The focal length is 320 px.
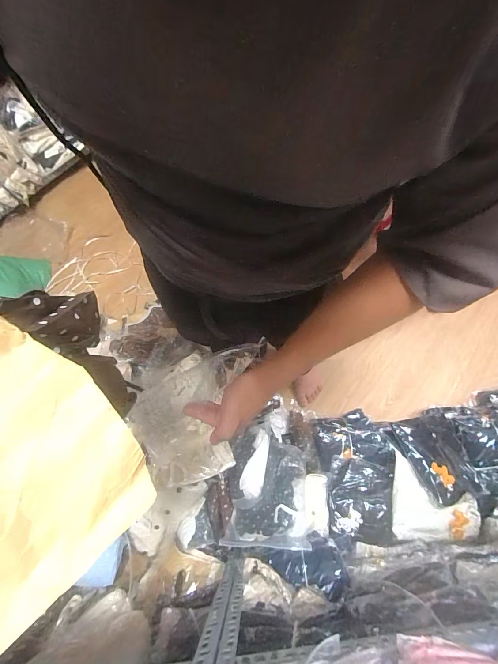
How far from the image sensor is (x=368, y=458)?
1081 millimetres

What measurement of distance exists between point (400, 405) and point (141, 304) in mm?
1177

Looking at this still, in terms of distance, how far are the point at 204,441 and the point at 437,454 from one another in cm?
79.3

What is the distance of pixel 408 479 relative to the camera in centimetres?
103.7

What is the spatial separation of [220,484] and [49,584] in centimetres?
74.4

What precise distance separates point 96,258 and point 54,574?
1.457 meters

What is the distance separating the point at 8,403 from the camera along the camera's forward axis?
0.856ft

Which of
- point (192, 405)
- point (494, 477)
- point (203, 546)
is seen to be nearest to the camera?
point (192, 405)

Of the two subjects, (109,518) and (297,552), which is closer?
(109,518)

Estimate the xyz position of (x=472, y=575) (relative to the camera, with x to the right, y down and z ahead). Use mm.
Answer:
(526, 573, 750)

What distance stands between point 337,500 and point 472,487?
1.552ft

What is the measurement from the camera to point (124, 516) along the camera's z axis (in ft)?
1.003

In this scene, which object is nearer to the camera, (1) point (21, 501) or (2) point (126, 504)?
(1) point (21, 501)

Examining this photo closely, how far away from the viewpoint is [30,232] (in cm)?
151.1

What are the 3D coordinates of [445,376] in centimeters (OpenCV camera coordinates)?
(81.8, 18.5, 132.6)

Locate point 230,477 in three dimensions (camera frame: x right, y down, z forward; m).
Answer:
(-0.055, 0.439, 0.959)

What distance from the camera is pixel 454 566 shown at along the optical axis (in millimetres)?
799

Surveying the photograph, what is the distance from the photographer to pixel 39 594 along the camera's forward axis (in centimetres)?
25.7

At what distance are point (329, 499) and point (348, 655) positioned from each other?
0.617m

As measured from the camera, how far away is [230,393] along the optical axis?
0.375 m

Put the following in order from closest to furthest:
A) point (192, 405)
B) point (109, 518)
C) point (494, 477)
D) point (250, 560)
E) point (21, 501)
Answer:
point (21, 501), point (109, 518), point (192, 405), point (250, 560), point (494, 477)

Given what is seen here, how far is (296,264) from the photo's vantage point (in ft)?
1.088

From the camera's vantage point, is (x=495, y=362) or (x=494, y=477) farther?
(x=495, y=362)
